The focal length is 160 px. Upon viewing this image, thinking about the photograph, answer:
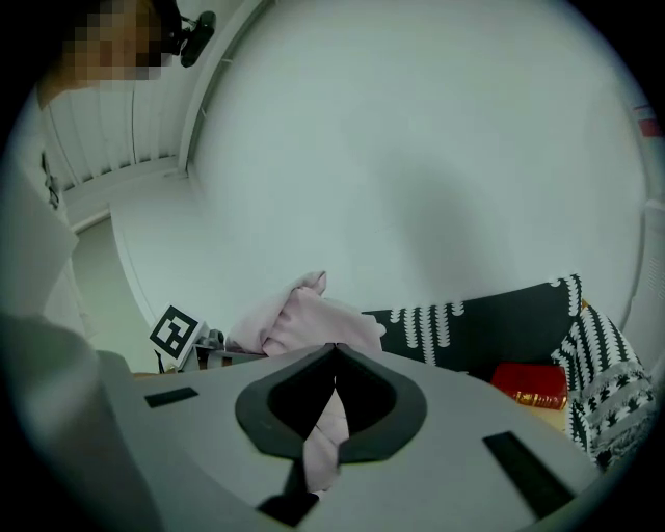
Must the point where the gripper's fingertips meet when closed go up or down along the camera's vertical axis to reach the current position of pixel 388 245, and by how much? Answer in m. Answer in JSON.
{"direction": "up", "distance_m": 0.129}

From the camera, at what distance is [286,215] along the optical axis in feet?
2.720

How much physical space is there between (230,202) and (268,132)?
0.677 m

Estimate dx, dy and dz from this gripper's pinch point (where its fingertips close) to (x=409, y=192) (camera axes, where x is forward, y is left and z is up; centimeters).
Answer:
(37.6, -26.8, 30.2)

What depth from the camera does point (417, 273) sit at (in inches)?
22.63

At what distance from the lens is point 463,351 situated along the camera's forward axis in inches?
18.38

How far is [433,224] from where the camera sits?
1.572 feet

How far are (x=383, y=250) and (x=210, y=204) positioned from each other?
1743 millimetres

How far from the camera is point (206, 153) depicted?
1.089 m

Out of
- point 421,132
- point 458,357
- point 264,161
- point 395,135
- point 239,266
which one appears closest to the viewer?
point 421,132

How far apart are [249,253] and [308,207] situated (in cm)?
73.4

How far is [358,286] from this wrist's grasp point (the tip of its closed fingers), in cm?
65.8

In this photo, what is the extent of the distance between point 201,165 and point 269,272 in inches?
57.71

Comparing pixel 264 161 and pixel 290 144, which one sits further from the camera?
pixel 264 161

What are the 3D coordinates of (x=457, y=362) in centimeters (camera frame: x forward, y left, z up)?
(48.5, -50.9, -40.0)

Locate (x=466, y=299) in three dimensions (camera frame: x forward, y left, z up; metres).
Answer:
(0.493, -0.508, -0.134)

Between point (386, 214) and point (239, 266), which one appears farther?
point (239, 266)

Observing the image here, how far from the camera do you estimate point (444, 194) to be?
0.423m

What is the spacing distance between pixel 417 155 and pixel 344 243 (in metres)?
0.449

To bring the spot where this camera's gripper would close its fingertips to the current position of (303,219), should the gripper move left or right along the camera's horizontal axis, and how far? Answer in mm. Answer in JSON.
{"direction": "left", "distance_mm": 146}

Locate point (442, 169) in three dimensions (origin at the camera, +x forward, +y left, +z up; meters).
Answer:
(0.396, -0.344, 0.303)

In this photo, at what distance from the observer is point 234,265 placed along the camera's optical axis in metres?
1.397

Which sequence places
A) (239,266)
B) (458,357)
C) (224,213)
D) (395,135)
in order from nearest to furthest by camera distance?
(395,135) < (458,357) < (224,213) < (239,266)

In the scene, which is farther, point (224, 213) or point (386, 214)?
point (224, 213)

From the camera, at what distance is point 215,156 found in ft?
3.331

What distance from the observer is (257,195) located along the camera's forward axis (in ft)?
2.966

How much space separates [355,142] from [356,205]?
244 millimetres
